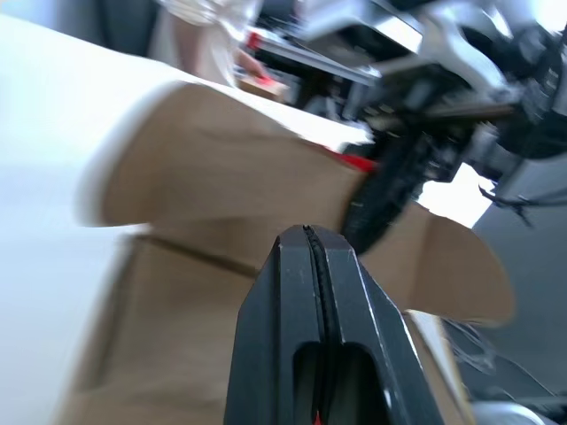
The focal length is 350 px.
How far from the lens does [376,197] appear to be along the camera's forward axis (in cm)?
17.1

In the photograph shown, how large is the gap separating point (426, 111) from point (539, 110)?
1.85 inches

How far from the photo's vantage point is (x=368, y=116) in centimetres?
19.3

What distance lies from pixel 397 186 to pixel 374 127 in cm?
4.0

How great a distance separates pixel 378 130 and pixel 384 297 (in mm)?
144

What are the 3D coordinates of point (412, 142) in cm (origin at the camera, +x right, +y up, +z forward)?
(6.8, 3.7, 18.2)

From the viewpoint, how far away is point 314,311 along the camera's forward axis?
0.061 m

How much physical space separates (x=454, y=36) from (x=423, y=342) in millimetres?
219

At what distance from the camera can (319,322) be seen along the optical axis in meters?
0.060

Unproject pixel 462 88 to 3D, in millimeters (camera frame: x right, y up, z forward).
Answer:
(86, 60, 165)

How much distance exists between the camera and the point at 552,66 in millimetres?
149

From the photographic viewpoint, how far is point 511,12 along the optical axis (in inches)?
5.93

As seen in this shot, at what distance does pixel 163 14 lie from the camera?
0.920 metres

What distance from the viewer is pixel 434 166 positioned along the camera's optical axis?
186mm

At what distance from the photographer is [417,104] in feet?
0.565

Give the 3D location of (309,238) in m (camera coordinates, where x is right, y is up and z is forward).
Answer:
(0.006, -0.006, 0.082)

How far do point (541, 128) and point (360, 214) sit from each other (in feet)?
0.284
